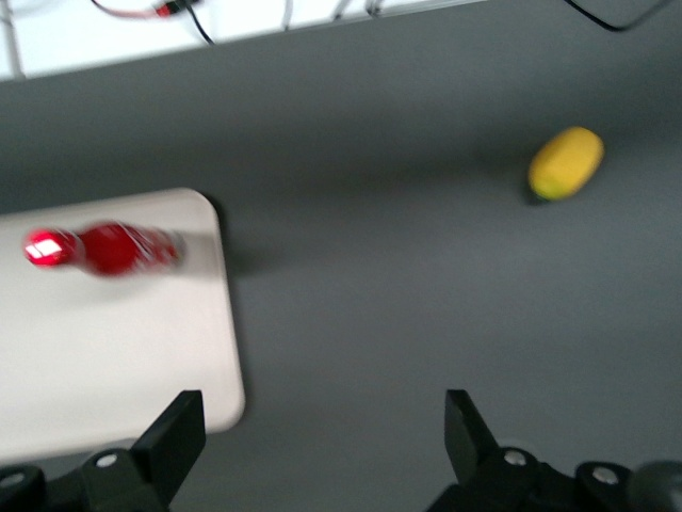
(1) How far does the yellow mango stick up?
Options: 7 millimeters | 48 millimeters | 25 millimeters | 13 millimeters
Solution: 48 millimeters
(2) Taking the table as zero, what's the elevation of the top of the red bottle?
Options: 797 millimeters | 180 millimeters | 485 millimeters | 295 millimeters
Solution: 180 millimeters
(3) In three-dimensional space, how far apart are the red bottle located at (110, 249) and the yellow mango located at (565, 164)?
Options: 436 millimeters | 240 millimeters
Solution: 436 millimeters
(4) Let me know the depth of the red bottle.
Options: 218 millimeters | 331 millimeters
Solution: 331 millimeters
